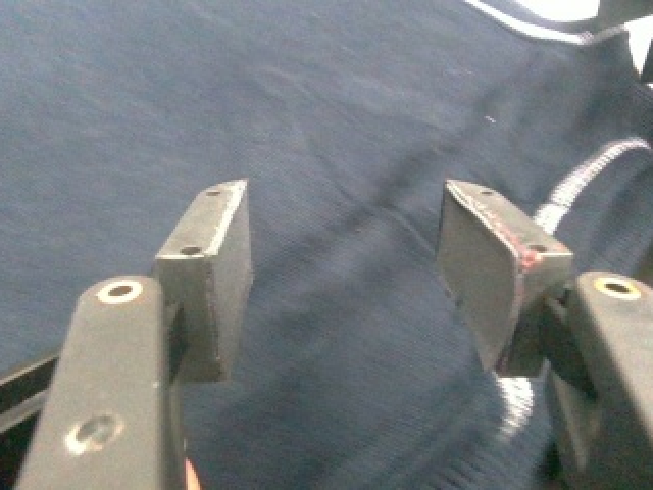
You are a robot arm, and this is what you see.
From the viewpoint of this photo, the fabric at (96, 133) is 18.9cm away.
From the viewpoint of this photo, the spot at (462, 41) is 29.2cm away.
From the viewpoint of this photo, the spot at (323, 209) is 18.5cm away.
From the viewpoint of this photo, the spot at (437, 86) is 25.8cm away.
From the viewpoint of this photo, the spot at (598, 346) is 6.1cm away.
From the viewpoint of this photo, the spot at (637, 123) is 26.3cm away.
